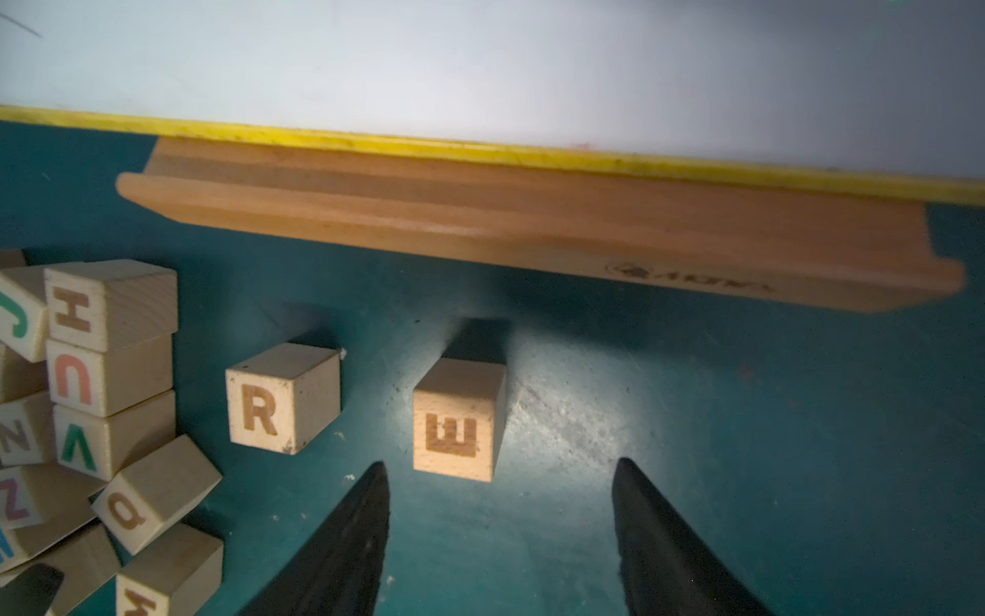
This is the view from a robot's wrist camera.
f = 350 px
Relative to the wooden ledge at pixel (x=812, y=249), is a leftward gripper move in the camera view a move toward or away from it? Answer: away from
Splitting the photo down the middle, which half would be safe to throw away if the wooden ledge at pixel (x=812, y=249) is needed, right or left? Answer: left
